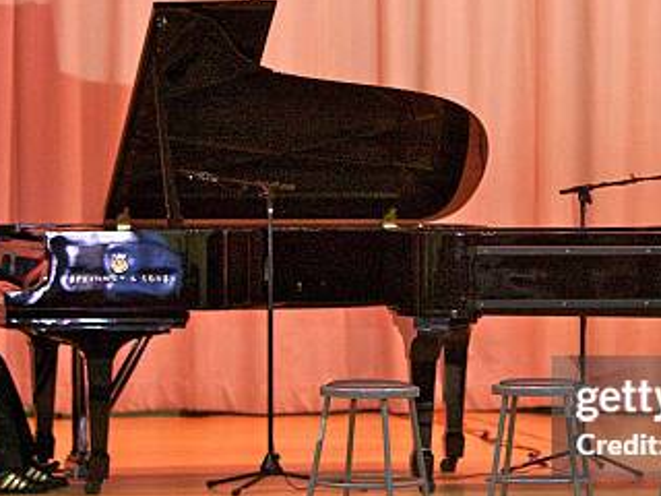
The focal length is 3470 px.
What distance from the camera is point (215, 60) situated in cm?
1328

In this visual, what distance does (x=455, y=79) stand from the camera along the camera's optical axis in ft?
58.9

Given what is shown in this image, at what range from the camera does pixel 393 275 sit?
1313cm

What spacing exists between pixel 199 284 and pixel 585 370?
1548mm

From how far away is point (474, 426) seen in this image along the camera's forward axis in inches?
669

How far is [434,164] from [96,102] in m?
3.76

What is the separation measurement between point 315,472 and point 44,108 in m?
5.40

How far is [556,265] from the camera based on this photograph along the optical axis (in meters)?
12.9

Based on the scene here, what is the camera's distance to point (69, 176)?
17.4 m

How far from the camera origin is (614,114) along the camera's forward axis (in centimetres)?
1806

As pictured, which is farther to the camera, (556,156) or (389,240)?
(556,156)

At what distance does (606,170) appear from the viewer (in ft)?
59.4

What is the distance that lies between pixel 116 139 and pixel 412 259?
15.2 feet

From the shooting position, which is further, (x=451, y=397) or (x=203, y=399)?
(x=203, y=399)

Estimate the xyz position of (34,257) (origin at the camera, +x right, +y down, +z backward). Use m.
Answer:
(-1.12, 0.04, -13.18)

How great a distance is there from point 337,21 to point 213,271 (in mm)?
5050

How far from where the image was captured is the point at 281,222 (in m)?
14.1

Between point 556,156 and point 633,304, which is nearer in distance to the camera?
point 633,304

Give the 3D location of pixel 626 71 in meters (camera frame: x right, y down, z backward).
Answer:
(1.55, -0.92, -18.09)

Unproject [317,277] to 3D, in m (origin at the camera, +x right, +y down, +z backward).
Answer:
(-0.05, 0.11, -13.13)

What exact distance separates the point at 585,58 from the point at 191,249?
5.69m
